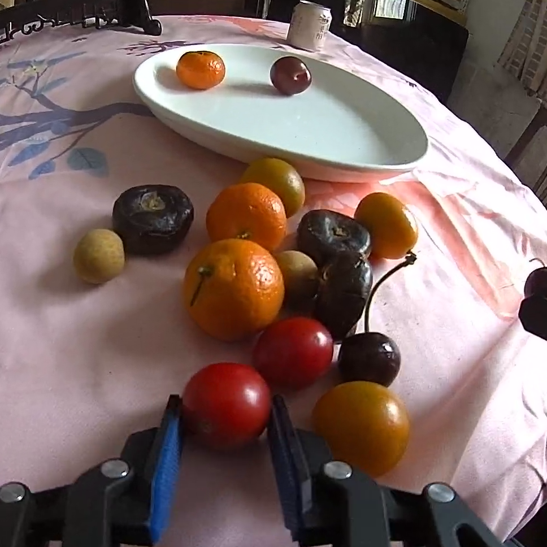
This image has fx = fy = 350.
If the red tomato at (227, 403) tows the small tan fruit at (99, 254) behind it, which way is the pair heading in the image, left or right? right
From the camera's view, is it untrue that the red tomato at (227, 403) is not to the right of the small tan fruit at (99, 254)? yes
